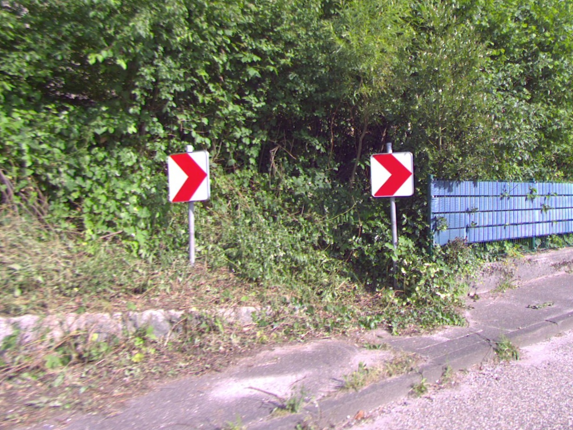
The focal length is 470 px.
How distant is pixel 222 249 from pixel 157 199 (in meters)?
0.90

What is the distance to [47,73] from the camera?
504 cm

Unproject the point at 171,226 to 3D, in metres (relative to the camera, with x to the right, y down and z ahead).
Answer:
(-1.34, 0.12, 5.66)

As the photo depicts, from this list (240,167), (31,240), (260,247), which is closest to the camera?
(31,240)

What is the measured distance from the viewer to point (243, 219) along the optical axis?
595 cm

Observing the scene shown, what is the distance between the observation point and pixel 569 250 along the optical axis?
7.00 m

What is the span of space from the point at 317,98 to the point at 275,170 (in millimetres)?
1976

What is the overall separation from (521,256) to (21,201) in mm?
5989

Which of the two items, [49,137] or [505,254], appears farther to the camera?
[505,254]

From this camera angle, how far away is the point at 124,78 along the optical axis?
195 inches

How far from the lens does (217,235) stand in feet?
18.4

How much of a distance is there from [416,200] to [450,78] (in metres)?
1.51

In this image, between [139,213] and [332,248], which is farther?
[332,248]

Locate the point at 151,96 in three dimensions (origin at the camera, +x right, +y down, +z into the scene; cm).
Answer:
(-188, -159, 667)

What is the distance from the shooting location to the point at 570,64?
29.4 feet

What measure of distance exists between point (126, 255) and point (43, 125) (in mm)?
1493

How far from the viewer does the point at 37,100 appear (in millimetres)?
5236

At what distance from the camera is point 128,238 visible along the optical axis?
16.9 ft

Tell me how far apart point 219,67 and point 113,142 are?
1.47 m

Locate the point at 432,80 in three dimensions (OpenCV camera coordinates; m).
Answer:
(1.75, -1.55, 5.42)

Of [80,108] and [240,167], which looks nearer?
[80,108]

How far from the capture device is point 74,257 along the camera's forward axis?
170 inches

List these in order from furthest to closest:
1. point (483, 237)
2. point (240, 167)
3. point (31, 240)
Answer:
point (240, 167)
point (483, 237)
point (31, 240)
